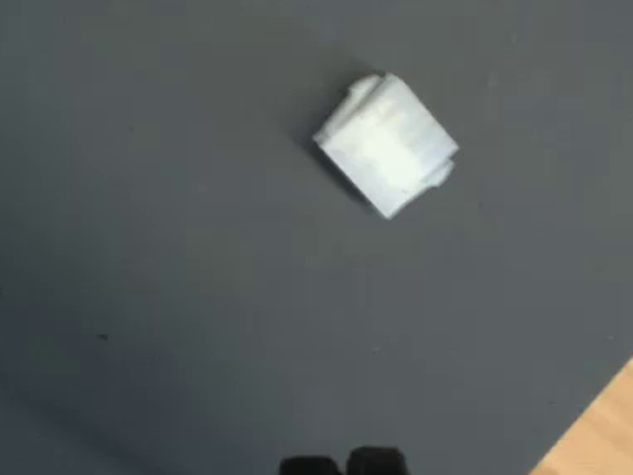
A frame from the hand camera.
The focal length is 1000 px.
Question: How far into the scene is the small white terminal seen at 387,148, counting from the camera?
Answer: 23.5 cm.

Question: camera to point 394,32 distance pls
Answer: 23.9 cm.

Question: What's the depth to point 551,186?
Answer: 25.9 cm.

